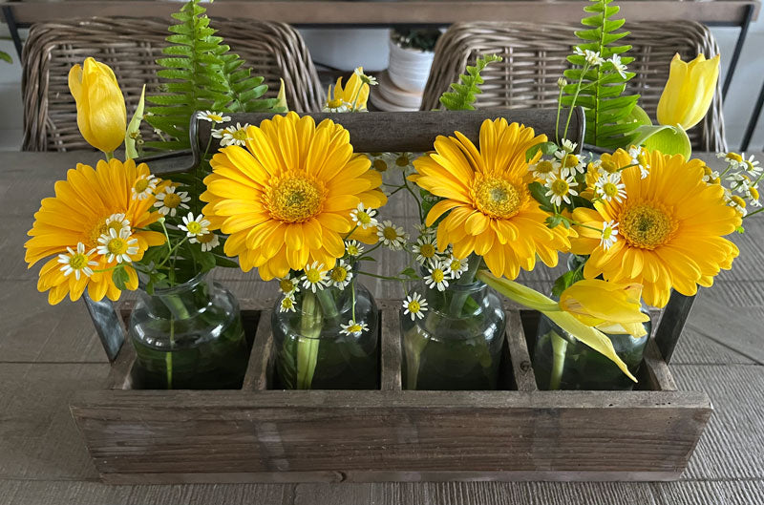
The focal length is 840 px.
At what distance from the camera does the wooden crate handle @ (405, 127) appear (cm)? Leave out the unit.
54.1

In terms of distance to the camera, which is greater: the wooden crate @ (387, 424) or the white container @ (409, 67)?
white container

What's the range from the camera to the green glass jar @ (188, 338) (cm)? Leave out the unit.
59.8

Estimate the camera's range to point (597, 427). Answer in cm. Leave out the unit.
59.0

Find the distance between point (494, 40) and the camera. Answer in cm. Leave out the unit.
113.8

